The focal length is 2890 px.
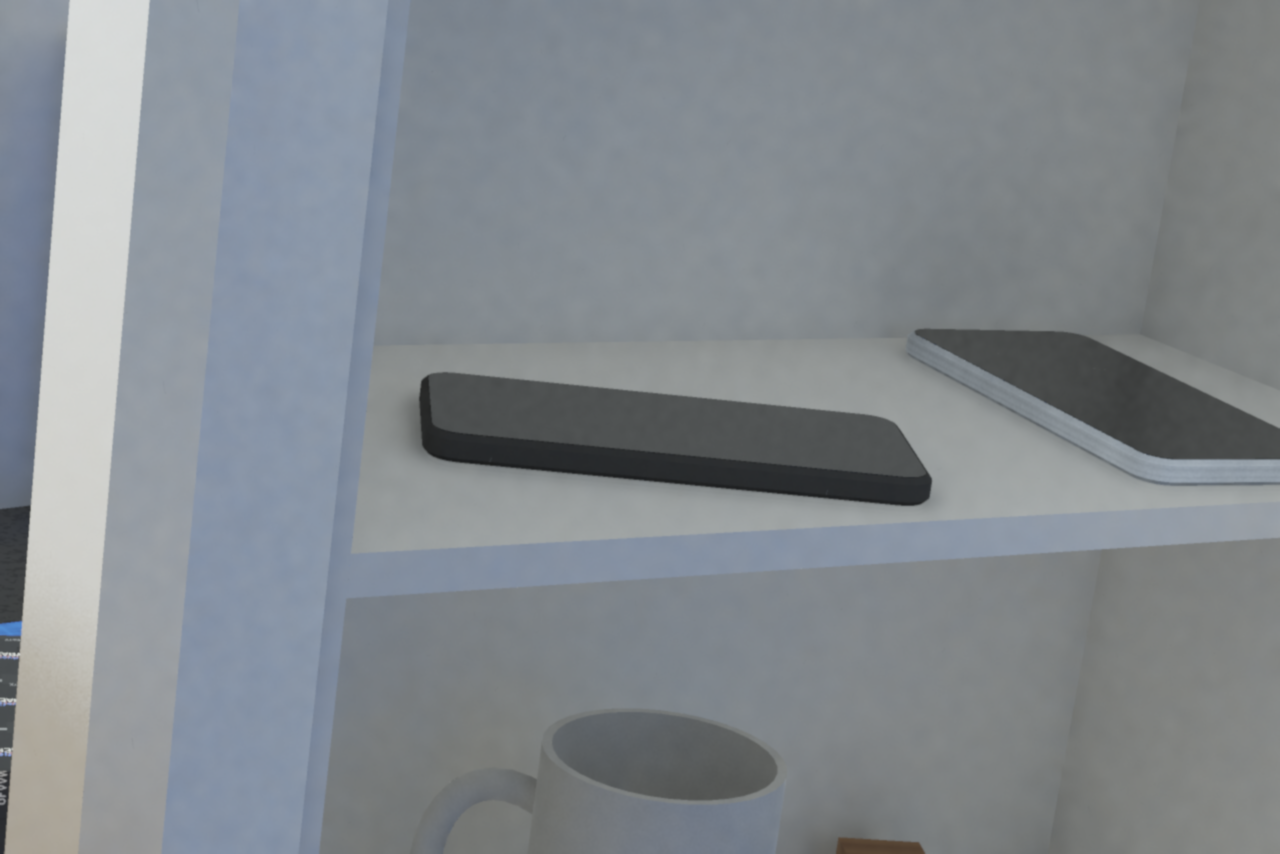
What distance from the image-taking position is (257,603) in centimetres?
56.8

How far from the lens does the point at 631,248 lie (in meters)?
0.932

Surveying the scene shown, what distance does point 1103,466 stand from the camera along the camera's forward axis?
2.840ft

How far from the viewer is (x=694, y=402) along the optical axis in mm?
844

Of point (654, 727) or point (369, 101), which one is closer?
point (369, 101)

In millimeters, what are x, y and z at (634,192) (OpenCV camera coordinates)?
(-2, -75, 927)

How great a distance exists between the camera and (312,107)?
0.551 metres

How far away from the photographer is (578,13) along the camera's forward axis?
89.7 cm

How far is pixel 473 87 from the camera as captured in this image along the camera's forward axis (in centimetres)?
88.6

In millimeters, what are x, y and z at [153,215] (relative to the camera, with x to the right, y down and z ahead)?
(-77, -34, 458)

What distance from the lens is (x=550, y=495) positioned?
76.3 cm

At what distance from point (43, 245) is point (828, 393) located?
3.401 meters

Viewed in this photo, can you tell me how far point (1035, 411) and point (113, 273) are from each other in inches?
11.51

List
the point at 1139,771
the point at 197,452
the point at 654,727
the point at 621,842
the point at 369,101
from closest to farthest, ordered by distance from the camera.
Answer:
the point at 197,452
the point at 369,101
the point at 621,842
the point at 654,727
the point at 1139,771

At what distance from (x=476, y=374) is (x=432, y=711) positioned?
0.130 m

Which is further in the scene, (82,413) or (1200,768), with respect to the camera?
(1200,768)

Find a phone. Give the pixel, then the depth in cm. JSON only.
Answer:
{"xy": [1108, 405], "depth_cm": 90.7}

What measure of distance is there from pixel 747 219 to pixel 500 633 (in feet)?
0.521
